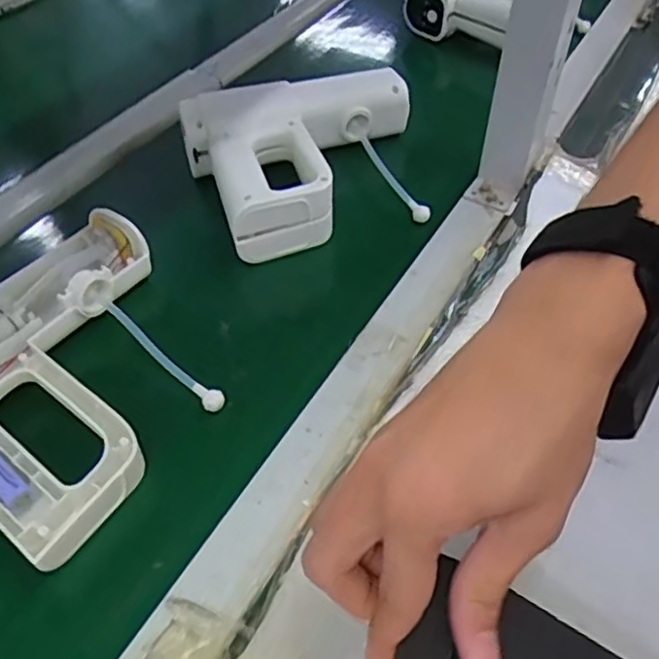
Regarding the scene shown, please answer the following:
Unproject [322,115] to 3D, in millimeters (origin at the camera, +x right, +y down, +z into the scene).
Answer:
(-7, -194, 589)

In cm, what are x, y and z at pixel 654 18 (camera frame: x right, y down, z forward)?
(40.2, -38.4, 80.3)

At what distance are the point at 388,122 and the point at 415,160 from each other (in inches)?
1.72

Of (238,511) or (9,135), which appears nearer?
(238,511)

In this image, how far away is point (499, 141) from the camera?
54.6 cm

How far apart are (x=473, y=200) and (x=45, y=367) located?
1.200 feet

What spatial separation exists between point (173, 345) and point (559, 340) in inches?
11.69

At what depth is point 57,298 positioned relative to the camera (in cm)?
44.4

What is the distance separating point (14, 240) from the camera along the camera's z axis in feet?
1.878

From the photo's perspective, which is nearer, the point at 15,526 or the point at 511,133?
the point at 15,526

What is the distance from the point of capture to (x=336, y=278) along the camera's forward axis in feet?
1.838

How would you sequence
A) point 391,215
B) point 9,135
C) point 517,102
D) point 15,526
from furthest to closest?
point 9,135 > point 391,215 > point 517,102 > point 15,526

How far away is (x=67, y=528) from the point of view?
0.347 meters

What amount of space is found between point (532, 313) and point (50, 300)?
0.337m

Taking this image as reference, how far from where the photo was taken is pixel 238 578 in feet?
1.134

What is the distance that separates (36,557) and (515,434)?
0.254 meters

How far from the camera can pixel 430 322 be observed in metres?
0.475

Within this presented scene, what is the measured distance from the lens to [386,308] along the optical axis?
0.482 meters

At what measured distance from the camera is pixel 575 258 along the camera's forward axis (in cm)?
24.7

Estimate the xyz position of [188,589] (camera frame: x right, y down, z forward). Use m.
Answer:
(-0.075, 0.137, 0.344)

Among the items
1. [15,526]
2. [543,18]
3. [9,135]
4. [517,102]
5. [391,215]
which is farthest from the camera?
[9,135]

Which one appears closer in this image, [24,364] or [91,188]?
[24,364]

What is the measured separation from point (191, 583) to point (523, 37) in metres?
0.427
